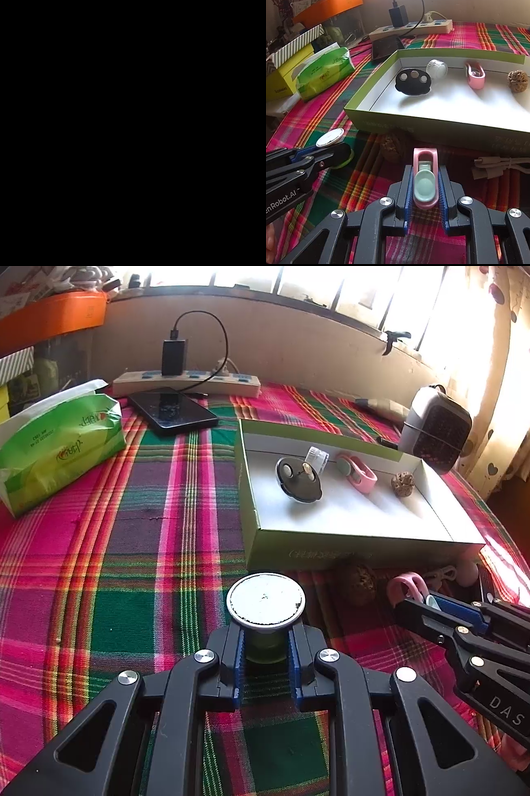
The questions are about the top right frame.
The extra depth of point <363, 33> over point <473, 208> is 49 cm.
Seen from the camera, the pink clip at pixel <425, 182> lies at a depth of 10 cm.
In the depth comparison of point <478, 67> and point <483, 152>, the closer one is point <483, 152>.
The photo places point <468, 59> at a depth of 20 cm.
